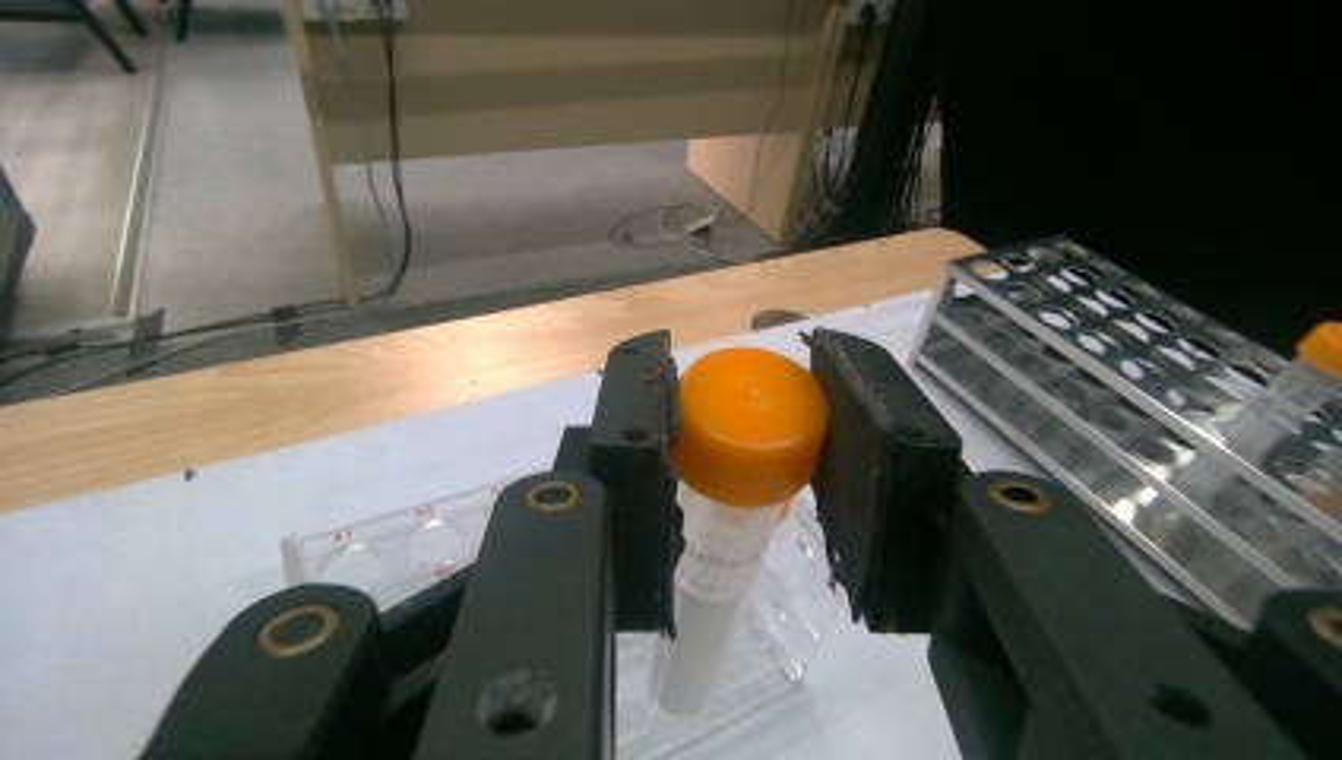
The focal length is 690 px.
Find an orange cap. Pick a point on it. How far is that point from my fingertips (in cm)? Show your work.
Where the fingertips would meet: at (731, 392), depth ≈ 11.2 cm
Orange cap: at (751, 400), depth ≈ 10.2 cm
Forward = object depth − fingertip depth = 10.2 − 11.2 = -1.0 cm
Right of the fingertips ≈ 0.2 cm
Down from the fingertips ≈ 0.1 cm
Total distance = √(forward² + right² + down²) = √((-1.0)² + 0.2² + 0.1²) = 1.0 cm
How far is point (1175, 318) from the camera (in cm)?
35.2
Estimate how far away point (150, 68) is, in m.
2.540
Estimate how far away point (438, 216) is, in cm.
189.4
